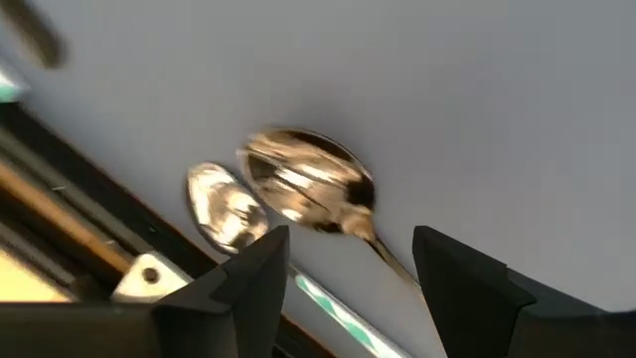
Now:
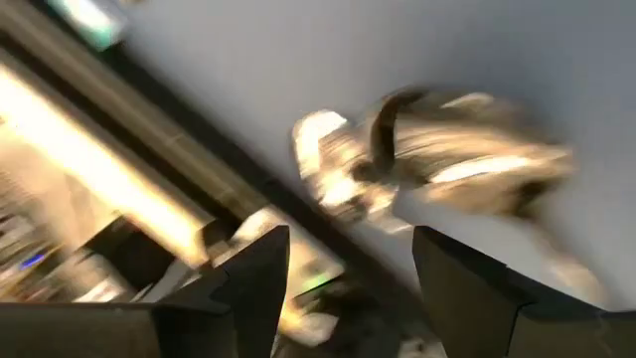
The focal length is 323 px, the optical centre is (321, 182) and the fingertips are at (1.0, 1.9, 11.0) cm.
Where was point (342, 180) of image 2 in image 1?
[237, 223]
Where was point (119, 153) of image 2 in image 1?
out of view
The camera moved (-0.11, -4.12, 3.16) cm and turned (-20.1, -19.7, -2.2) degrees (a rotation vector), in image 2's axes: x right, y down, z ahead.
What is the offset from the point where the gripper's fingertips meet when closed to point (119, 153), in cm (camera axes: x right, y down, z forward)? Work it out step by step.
In image 1: out of view, so can't triangulate
Depth by eye ≈ 18.6 cm
Right of the camera = (x - centre x) × depth / focal length = (119 - 321) × 18.6 / 323 = -11.6 cm
Down from the camera = (y - centre y) × depth / focal length = (153 - 182) × 18.6 / 323 = -1.7 cm
Offset = (right, down, depth) - fingertips = (-11.6, -1.7, 18.6) - (1.0, 1.9, 11.0) = (-12.6, -3.6, 7.6) cm
Between the fingers? no
